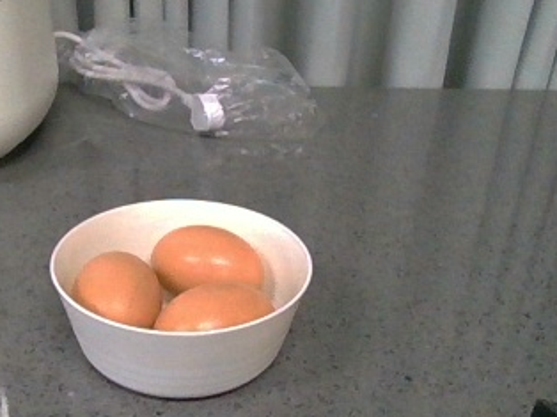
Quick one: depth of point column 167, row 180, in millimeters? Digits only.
507

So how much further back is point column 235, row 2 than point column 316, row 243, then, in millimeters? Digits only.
264

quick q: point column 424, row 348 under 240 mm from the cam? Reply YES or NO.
NO

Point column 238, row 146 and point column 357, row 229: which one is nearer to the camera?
point column 357, row 229

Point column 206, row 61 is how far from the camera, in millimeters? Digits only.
613

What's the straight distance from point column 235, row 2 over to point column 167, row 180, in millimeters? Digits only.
264

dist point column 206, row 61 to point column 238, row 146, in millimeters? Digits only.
91

